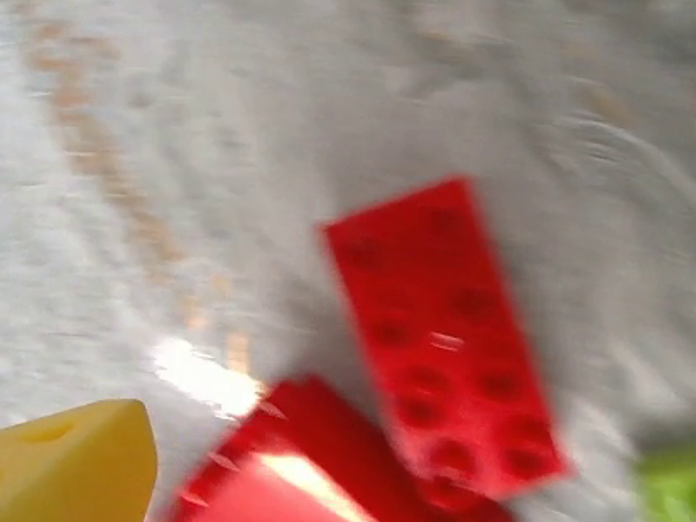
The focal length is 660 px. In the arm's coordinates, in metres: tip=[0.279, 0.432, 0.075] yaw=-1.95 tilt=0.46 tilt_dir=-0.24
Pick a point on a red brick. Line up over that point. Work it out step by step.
Red brick: pixel (443, 337)
Where the gripper would land: (439, 357)
Offset right in the image ≈ 0.001 m
Offset up in the image ≈ 0.004 m
Image right, in the arm's axes = (cos(yaw), sin(yaw)) = (cos(-1.95), sin(-1.95)) = (-0.370, -0.929)
Image up, in the arm's axes = (-sin(yaw), cos(yaw)) = (0.929, -0.370)
Move = offset right × image right + offset up × image up = 0.001 × (-0.370, -0.929) + 0.004 × (0.929, -0.370) = (0.003, -0.002) m
New position = tip + move = (0.279, 0.432) + (0.003, -0.002) = (0.282, 0.430) m
Length of the move = √(0.003² + (-0.002)²) = 0.004 m
Lined up to begin with (within 0.02 m)? 0.004 < 0.02, so yes
